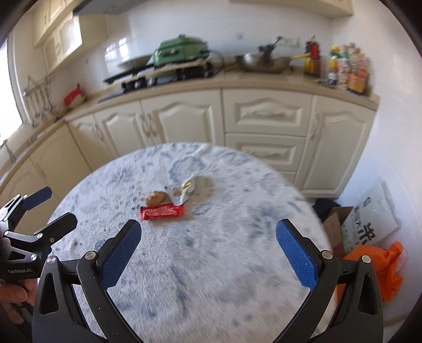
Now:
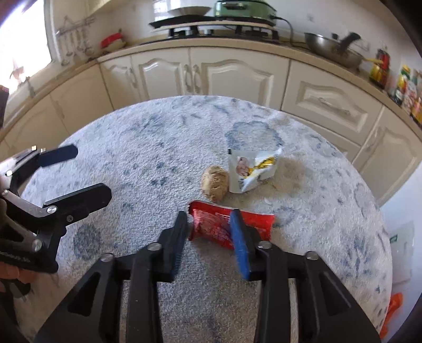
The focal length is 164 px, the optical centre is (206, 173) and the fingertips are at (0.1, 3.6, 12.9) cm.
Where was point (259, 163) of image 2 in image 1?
[184, 185]
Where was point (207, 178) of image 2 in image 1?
[152, 195]
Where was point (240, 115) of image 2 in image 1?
[177, 156]
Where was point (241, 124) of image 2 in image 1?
[178, 162]
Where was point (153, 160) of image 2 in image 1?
[130, 196]
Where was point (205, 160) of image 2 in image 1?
[158, 189]
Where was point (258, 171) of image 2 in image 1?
[185, 189]
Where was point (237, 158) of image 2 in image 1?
[172, 189]
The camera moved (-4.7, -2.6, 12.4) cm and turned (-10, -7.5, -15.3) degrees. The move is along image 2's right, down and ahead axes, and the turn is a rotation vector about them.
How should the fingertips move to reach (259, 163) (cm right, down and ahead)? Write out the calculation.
Same point in image 1: (184, 185)
Lens distortion: small
With the camera's turn undone = (184, 185) rotated by (10, 7.5, 15.3) degrees = (207, 153)
Parallax in x = 207 - 259 = -52 px
Pixels from centre = 207 - 206 = 1 px
Depth = (focal length · move right - pixels from centre · move ahead) / parallax = (164 · (-4.7) - 1 · 12.4) / (-52) = (-770.8 - 12.4) / (-52) = -783.2 / (-52) = 15.1 cm
Right of the camera ≈ 5.1 cm
Down from the camera ≈ -0.9 cm
Offset = (right, down, depth) - fingertips = (5.1, -0.9, 15.1) - (0.1, 3.6, 12.9) = (5.0, -4.5, 2.2) cm
Between the fingers? no
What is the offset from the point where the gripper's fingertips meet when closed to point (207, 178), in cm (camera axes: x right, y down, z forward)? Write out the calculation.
Same point in image 1: (152, 195)
Lens distortion: too large to triangulate
Estimated depth ≈ 13.8 cm
Right of the camera = (x - centre x) · depth / focal length = (207 - 206) · 13.8 / 164 = 0.1 cm
Down from the camera = (y - centre y) · depth / focal length = (178 - 173) · 13.8 / 164 = 0.4 cm
Offset = (right, down, depth) - fingertips = (0.1, 0.4, 13.8) - (0.1, 3.6, 12.9) = (0.0, -3.2, 0.9) cm
Between the fingers? no
